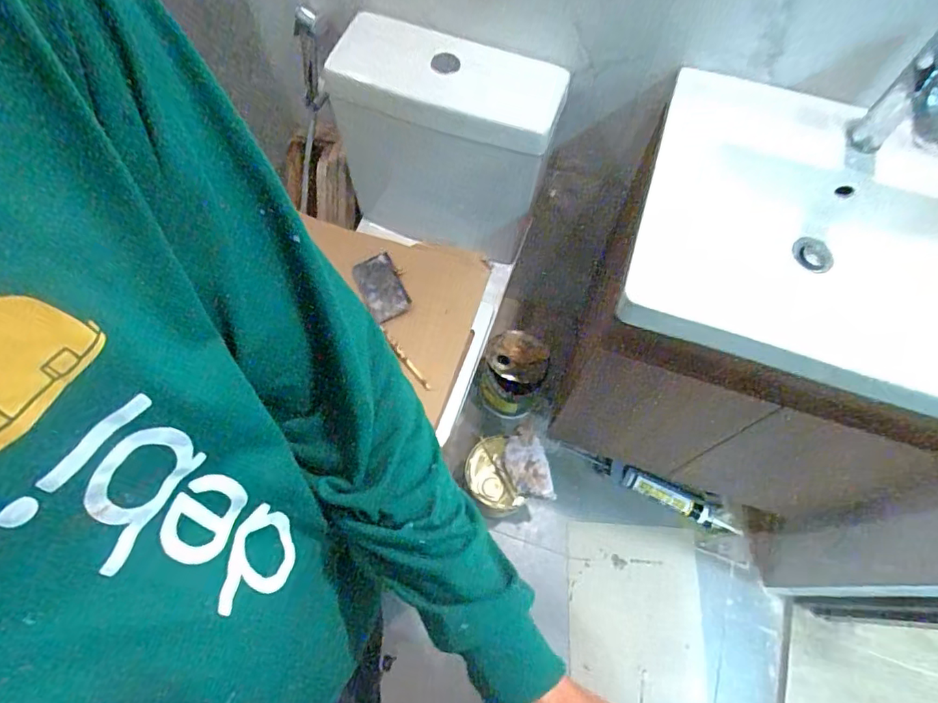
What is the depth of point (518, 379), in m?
1.310
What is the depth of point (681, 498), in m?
1.336
